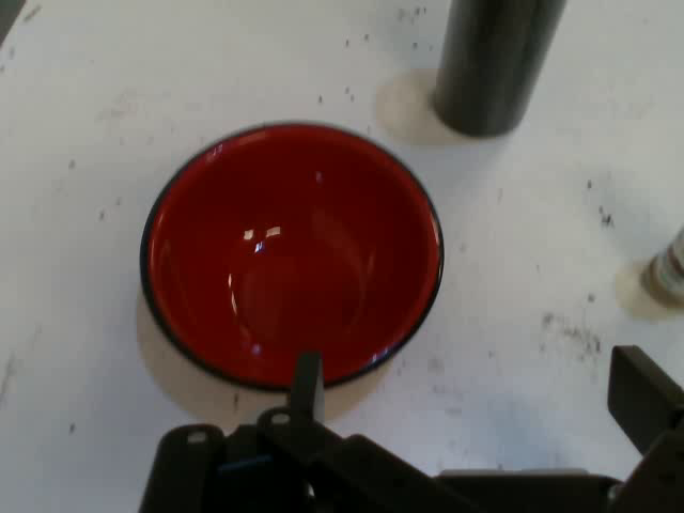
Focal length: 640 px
| the jar near x=494, y=64 z distance from camera | 15 in. |
| the red bowl near x=290, y=250 or point x=135, y=79 farther away | Point x=135, y=79. |
| point x=462, y=55 camera depth | 15 in. |
| measured depth of point x=89, y=269 | 16 in. |
| depth at point x=545, y=219 | 16 in. |
| sensor-to-point x=305, y=125 distance | 15 in. |
| 3D dist the red bowl near x=290, y=250 to the jar near x=494, y=64 | 6 in. |
| point x=255, y=413 distance to camera | 14 in. |
